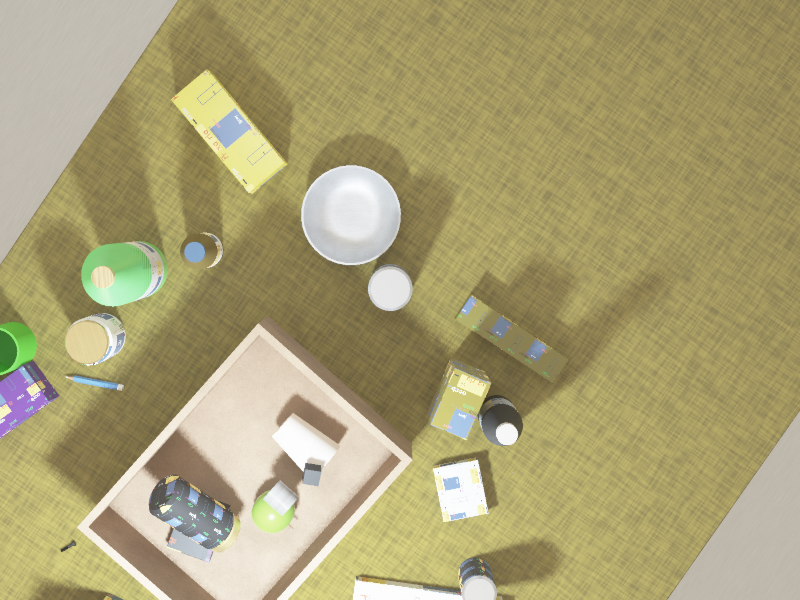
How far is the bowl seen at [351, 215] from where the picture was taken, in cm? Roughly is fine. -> 243 centimeters
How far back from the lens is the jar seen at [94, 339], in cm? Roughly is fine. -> 230 centimeters
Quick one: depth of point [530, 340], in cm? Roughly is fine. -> 241 centimeters
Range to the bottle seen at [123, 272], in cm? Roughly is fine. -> 217 centimeters
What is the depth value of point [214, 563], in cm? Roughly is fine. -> 246 centimeters
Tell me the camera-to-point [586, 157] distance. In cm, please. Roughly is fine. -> 243 centimeters
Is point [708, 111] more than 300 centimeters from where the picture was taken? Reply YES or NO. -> NO
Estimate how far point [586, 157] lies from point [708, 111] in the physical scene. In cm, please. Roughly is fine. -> 20 centimeters
